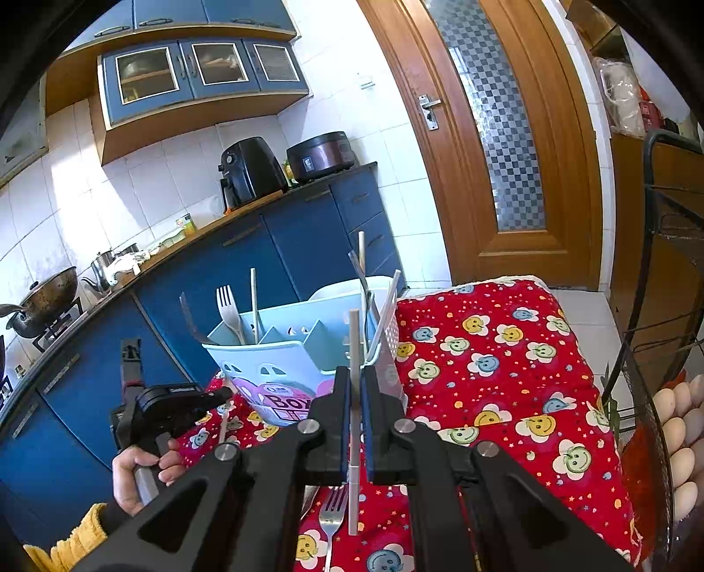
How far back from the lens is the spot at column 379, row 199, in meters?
1.36m.

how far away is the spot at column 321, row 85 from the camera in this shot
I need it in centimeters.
111cm.

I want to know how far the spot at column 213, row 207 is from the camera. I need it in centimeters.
111cm.

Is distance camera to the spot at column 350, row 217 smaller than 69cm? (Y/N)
N.

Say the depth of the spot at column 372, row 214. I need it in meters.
1.31m.

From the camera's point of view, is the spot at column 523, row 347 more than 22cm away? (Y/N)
Y.

